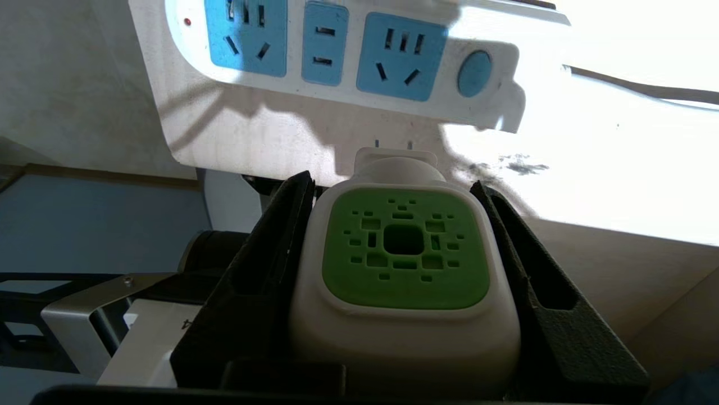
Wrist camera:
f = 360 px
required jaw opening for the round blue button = 16 millimetres
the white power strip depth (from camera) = 178 millimetres
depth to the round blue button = 189 millimetres
